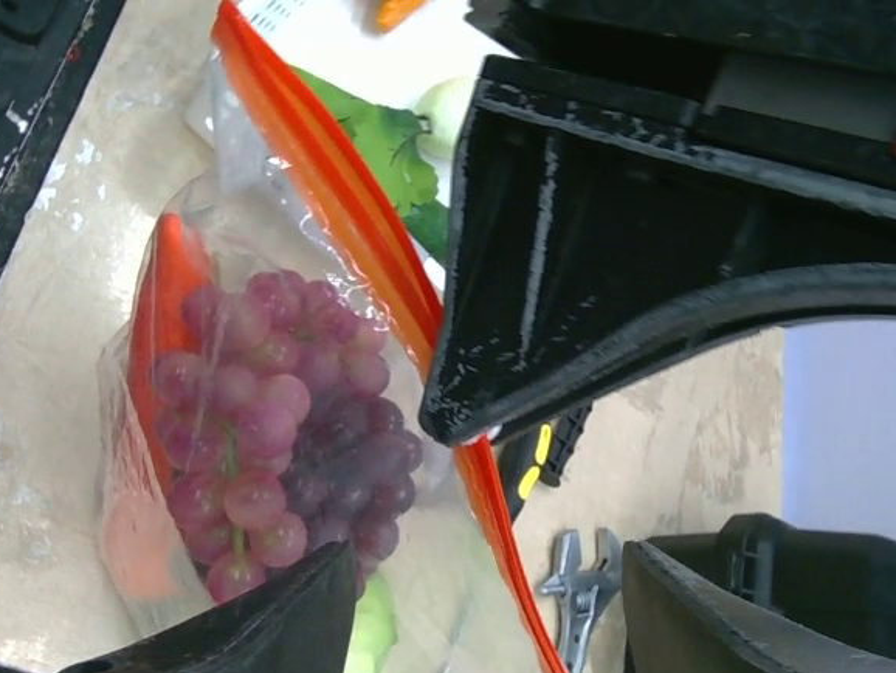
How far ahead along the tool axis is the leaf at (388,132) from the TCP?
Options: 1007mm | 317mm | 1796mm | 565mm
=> 317mm
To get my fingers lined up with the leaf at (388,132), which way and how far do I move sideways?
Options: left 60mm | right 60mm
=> left 60mm
